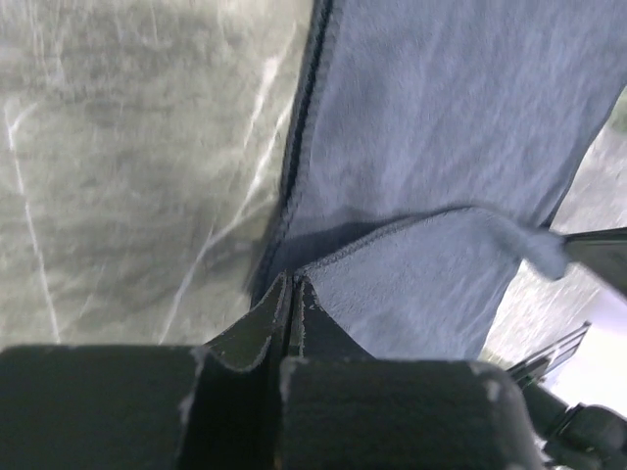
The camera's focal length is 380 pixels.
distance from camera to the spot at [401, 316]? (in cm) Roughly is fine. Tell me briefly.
Roughly 27 cm.
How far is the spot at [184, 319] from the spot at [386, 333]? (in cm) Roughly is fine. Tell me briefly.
approx 15 cm
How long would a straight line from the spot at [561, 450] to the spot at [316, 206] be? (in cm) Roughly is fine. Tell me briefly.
About 51 cm apart.
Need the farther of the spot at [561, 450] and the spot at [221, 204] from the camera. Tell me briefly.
The more distant is the spot at [561, 450].
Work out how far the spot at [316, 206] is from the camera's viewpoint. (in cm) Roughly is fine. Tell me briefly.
Approximately 18 cm.
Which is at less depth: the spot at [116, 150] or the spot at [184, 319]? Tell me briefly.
The spot at [116, 150] sits closer.
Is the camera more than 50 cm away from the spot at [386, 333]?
Nope
